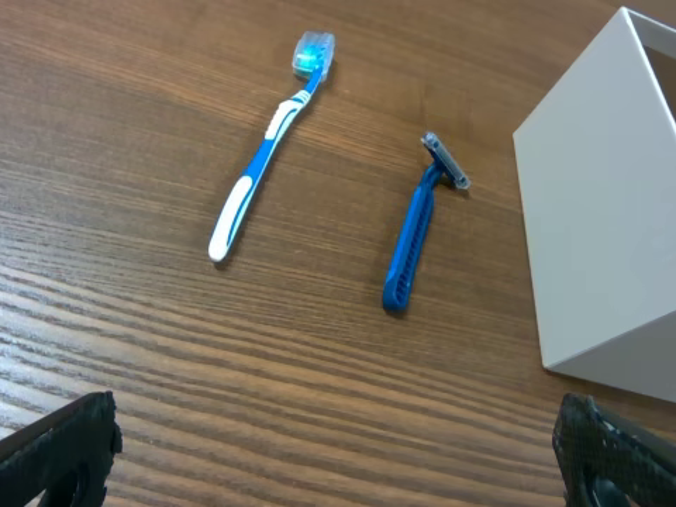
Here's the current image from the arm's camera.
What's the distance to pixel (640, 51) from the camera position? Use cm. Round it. 23 centimetres.
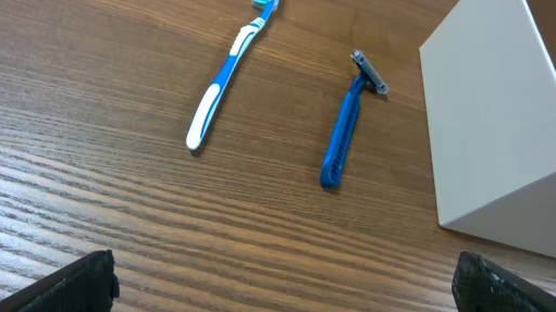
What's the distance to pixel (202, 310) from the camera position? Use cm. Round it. 18 centimetres.
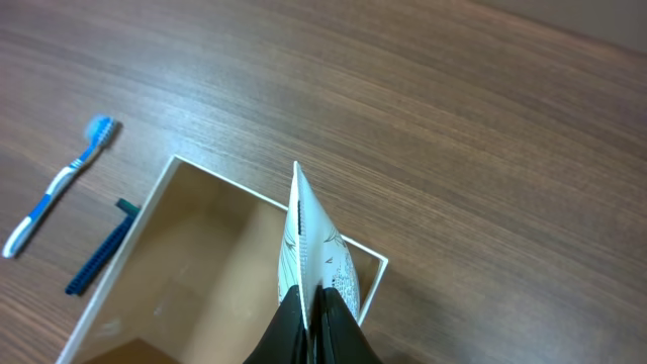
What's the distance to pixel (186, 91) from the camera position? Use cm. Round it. 38 centimetres.
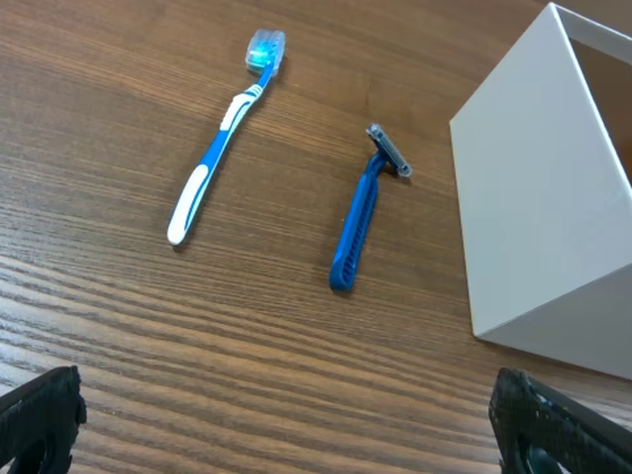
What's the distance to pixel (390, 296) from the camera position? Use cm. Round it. 24 centimetres.
